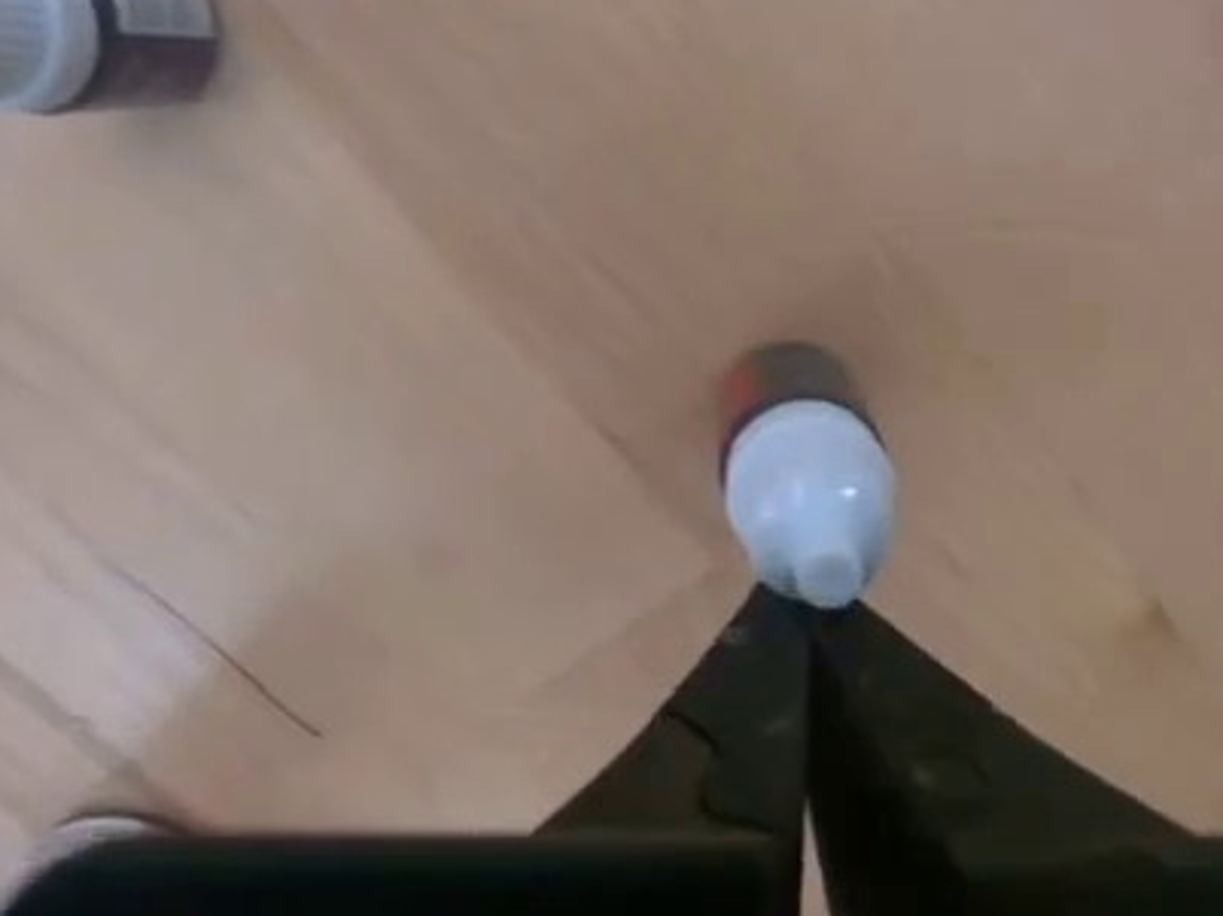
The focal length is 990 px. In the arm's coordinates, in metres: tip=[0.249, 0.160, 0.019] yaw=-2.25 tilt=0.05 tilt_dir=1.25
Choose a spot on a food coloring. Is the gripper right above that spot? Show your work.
Food coloring: pixel (804, 482)
Going straight down, the gripper lands at: (813, 501)
Gap right in the picture ≈ -0.003 m
Gap up in the picture ≈ 0.020 m
Picture right, in the arm's axes = (cos(yaw), sin(yaw)) = (cos(-2.25), sin(-2.25)) = (-0.628, -0.778)
Picture up, in the arm's axes = (-sin(yaw), cos(yaw)) = (0.778, -0.628)
Move = gap right * picture right + gap up * picture up = -0.003 * (-0.628, -0.778) + 0.020 * (0.778, -0.628) = (0.017, -0.010) m
Goal = tip + move = (0.249, 0.160) + (0.017, -0.010) = (0.266, 0.150) m
Distance to move = sqrt(0.017^2 + (-0.010)^2) = 0.01972 m
Lined up (within 0.02 m)? 0.01972 < 0.02, so yes
